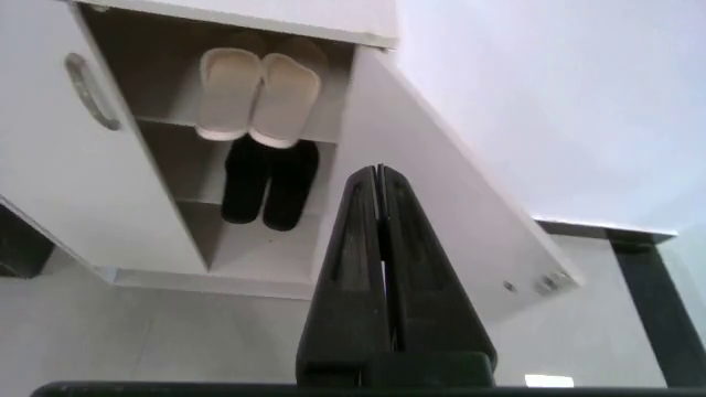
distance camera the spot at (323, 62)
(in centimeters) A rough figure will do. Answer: roughly 63 centimeters
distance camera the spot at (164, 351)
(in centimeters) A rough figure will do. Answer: roughly 92 centimeters
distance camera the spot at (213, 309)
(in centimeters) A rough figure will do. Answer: roughly 98 centimeters
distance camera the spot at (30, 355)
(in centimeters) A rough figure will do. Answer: roughly 87 centimeters
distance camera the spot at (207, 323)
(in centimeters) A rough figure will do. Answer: roughly 96 centimeters
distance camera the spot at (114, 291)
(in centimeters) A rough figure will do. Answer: roughly 97 centimeters
